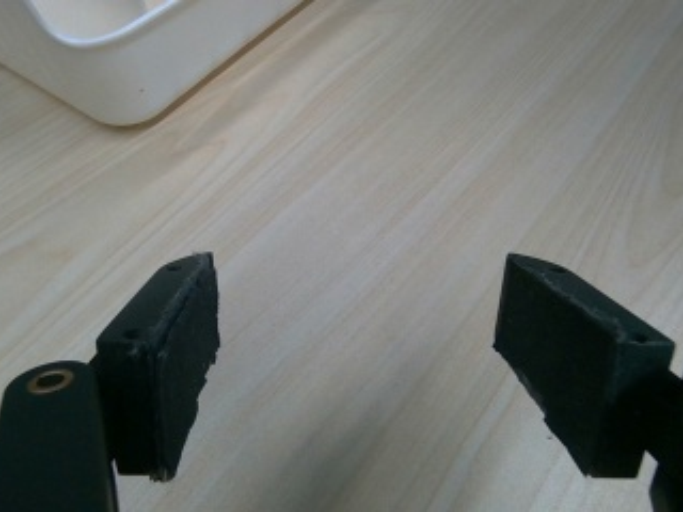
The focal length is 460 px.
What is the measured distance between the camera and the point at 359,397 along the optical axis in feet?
0.497

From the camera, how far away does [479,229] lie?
0.187 meters

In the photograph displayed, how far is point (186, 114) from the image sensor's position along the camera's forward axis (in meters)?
0.220

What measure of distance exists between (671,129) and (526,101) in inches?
2.56

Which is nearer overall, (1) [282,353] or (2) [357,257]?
(1) [282,353]

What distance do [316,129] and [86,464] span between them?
0.185 m

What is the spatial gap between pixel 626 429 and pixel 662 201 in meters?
0.160

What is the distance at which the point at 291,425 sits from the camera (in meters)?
0.146

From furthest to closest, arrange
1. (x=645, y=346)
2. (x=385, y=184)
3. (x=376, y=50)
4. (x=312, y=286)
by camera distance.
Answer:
1. (x=376, y=50)
2. (x=385, y=184)
3. (x=312, y=286)
4. (x=645, y=346)

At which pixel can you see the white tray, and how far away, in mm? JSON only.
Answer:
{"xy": [109, 65], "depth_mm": 176}

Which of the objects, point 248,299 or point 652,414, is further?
point 248,299

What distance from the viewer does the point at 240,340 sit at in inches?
6.33

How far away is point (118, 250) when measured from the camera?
17.9 cm

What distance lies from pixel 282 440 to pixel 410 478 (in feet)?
0.132

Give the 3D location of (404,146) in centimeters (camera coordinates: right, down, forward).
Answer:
(2.8, -5.0, 21.1)

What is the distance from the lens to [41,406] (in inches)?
2.36

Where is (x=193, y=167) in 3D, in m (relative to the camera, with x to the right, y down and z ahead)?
(-0.066, -0.039, 0.202)

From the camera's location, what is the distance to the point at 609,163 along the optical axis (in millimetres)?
207
